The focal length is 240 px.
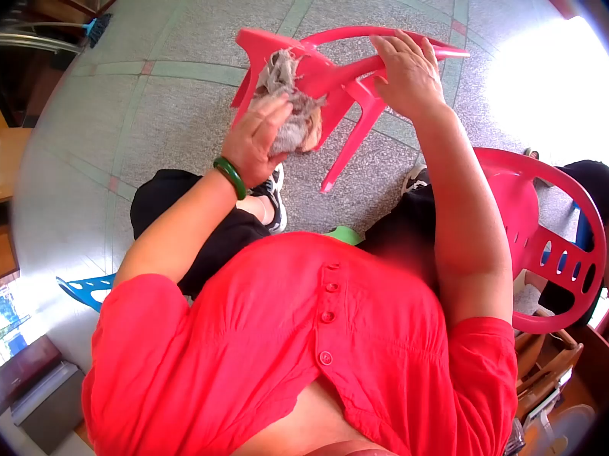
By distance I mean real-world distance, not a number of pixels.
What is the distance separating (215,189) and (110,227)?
1.035 metres

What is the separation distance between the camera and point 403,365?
0.167m

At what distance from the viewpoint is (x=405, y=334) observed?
187mm

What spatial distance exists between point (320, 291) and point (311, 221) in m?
0.558

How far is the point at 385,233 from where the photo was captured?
41.0cm

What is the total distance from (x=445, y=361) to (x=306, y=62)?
0.418m

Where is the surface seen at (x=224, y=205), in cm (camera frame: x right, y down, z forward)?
(-12.0, -3.3, 33.6)

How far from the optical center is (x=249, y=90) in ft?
1.113

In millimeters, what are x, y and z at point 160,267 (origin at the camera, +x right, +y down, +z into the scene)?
(-184, 51, 257)

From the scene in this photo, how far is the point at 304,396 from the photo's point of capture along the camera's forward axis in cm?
16.0

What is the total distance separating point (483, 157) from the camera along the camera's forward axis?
486 mm

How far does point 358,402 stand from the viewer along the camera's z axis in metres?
0.149

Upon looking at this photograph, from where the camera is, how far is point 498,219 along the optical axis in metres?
0.202

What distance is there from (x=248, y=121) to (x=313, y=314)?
0.257m

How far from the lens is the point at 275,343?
0.176m

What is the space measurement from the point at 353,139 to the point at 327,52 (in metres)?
0.431

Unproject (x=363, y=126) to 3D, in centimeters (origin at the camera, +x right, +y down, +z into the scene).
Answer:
(13.6, -22.8, 48.2)
